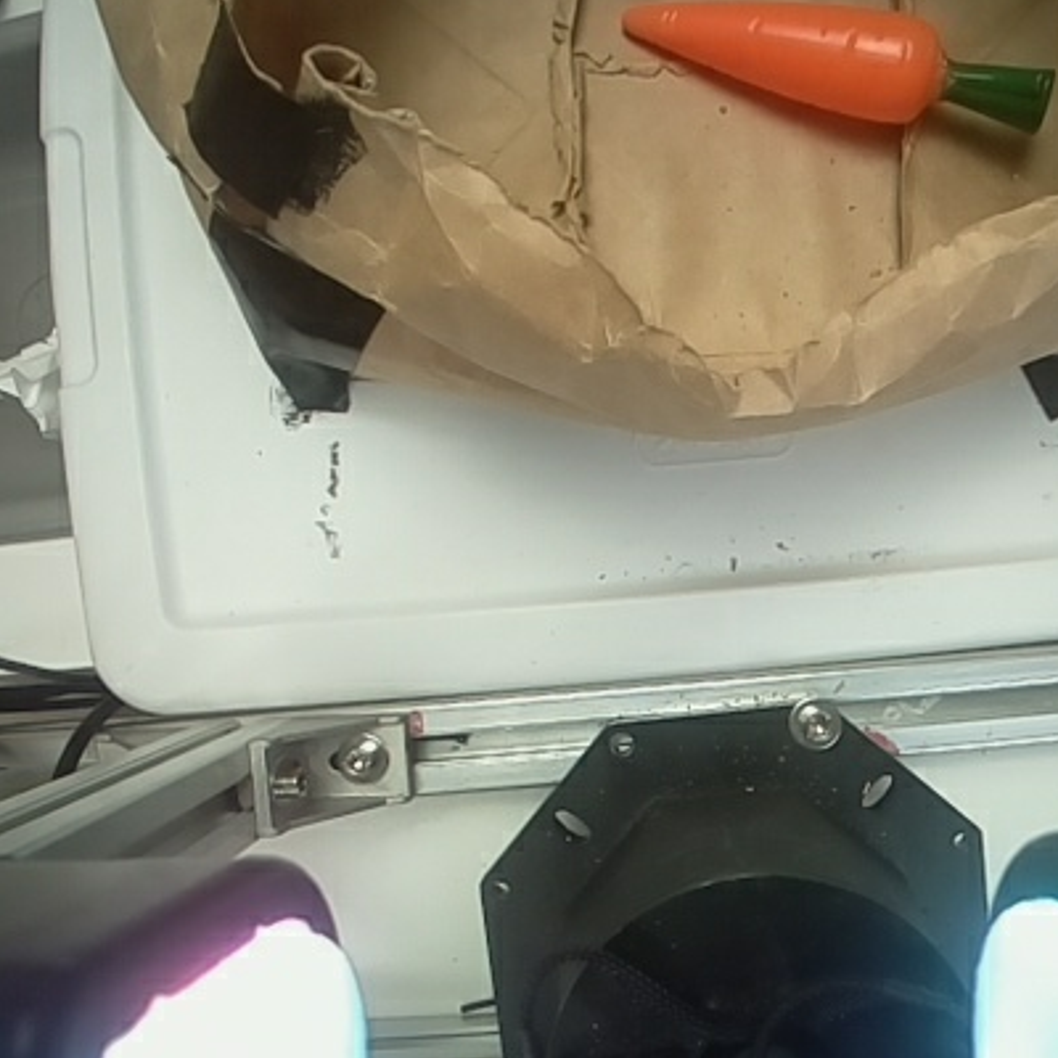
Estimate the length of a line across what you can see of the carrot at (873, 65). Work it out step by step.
Physical size ≈ 12.2 cm
Opposite edges: (641, 40), (1051, 84)
Size in the image = sqrt((1051 - 641)^2 + (84 - 40)^2) = 412 px
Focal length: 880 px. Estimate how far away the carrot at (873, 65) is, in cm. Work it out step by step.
Depth = focal length * physical size / size in the image = 880 * 12.2 / 412 = 26.1 cm
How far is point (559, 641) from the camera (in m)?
0.277
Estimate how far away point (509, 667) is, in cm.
27.9
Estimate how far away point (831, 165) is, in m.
0.263
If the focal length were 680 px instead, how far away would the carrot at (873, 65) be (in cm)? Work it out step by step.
Depth = focal length * physical size / size in the image = 680 * 12.2 / 412 = 20.1 cm
